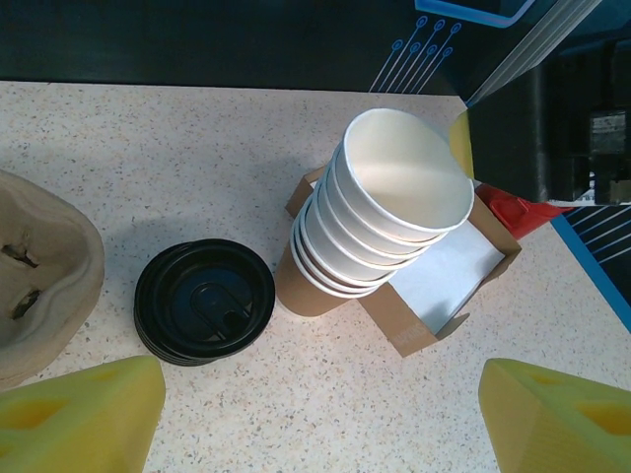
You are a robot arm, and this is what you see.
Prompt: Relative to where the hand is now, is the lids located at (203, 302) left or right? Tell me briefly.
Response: The lids located at (203, 302) lies to the gripper's left.

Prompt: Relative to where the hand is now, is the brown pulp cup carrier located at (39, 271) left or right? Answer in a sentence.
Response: The brown pulp cup carrier located at (39, 271) lies to the gripper's left.

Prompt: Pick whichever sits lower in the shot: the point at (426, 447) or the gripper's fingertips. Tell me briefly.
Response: In the shot, the point at (426, 447) appears lower than the gripper's fingertips.

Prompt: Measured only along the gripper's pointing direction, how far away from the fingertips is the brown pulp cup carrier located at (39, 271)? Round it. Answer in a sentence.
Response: Counting only the direction the gripper points, the brown pulp cup carrier located at (39, 271) is ahead of the jaw tips by 14 centimeters.

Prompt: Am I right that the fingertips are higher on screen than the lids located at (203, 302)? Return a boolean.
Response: False.

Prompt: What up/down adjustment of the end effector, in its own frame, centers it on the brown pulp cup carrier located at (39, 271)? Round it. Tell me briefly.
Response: The gripper should go 6 centimeters down.

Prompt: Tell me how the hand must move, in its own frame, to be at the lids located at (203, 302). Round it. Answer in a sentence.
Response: The gripper should go 9 centimeters left, 10 centimeters down and 16 centimeters forward.

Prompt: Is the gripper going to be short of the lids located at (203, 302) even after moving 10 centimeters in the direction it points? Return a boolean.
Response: True

